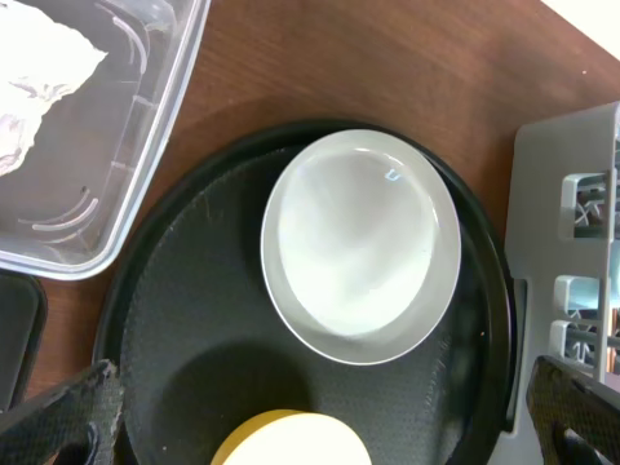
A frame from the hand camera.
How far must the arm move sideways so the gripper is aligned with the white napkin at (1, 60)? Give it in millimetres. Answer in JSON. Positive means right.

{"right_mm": -176}

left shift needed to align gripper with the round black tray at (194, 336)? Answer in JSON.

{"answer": true}

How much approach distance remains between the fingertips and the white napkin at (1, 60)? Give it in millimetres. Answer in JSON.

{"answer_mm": 170}

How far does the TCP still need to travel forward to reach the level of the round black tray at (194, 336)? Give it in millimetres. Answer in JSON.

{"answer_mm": 159}

